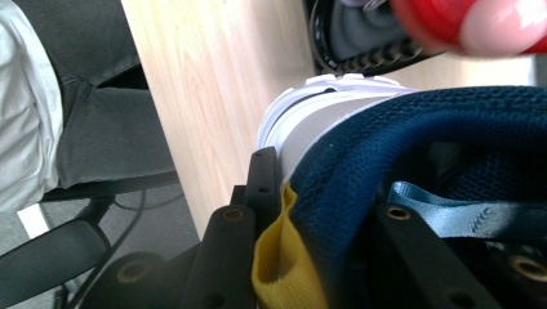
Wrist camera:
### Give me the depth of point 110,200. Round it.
29 inches

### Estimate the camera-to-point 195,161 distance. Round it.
19 inches

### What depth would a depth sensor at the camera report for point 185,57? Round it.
17 inches

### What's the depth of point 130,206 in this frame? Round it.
51 inches

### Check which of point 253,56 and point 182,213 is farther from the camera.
point 182,213

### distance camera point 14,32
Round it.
18 inches

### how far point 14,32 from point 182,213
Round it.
38 inches

